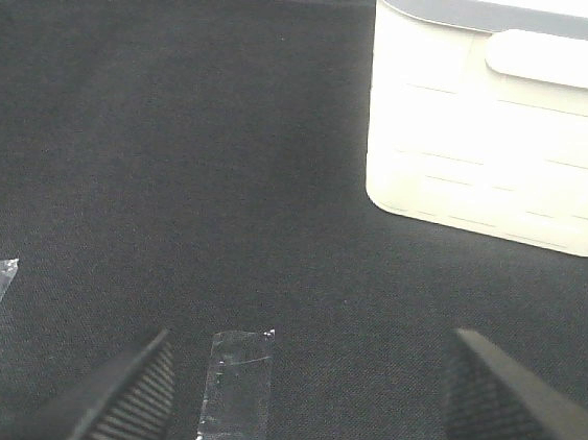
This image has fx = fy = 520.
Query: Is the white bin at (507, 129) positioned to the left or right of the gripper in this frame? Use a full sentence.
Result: In this image, the white bin sits on the gripper's right.
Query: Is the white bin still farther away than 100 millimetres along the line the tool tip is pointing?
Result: yes
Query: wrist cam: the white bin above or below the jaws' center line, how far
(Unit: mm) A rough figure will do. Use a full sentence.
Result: Seen from the wrist camera, the white bin sits off the gripper axis vertically, at 12 millimetres up.
